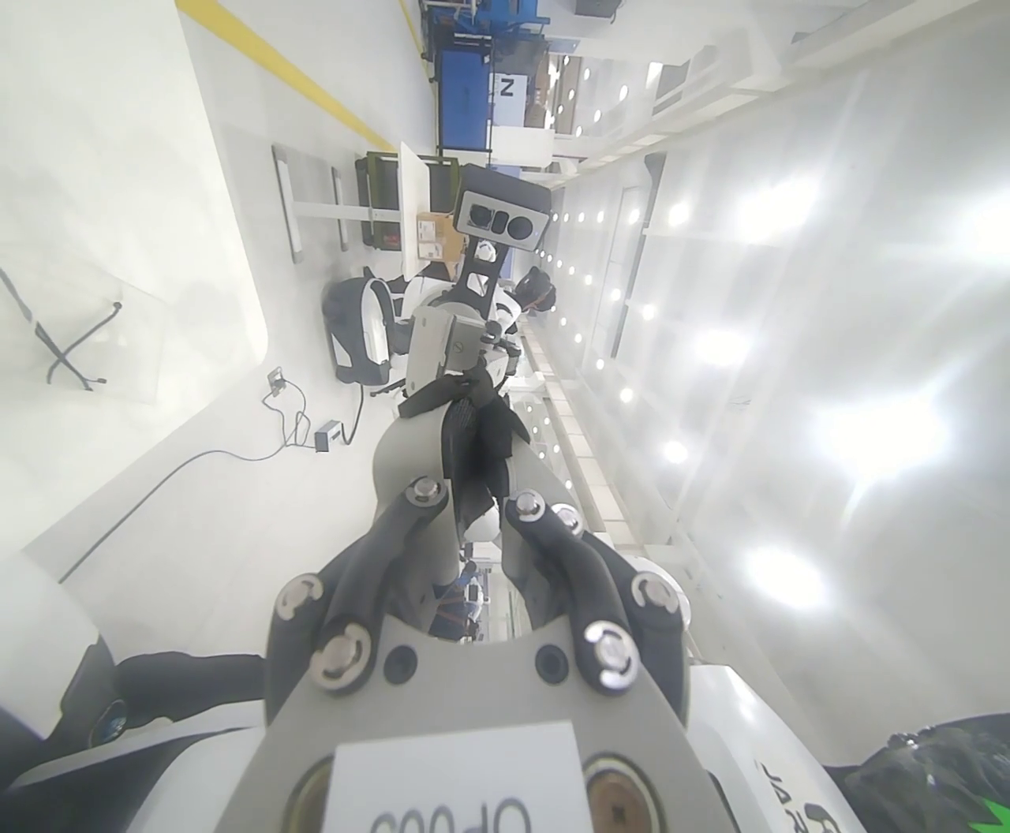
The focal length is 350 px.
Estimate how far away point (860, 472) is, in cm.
325.4
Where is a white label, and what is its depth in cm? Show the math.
Position in the image: (517, 779)
Opposite edges: (332, 777), (582, 777)
Size in the image = 582 - 332 = 250 px
Physical size ≈ 3.3 cm
Distance from the camera = focal length * physical size / size in the image = 350 * 3.3 / 250 = 4.6 cm
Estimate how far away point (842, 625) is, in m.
3.377
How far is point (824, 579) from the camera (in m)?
3.517
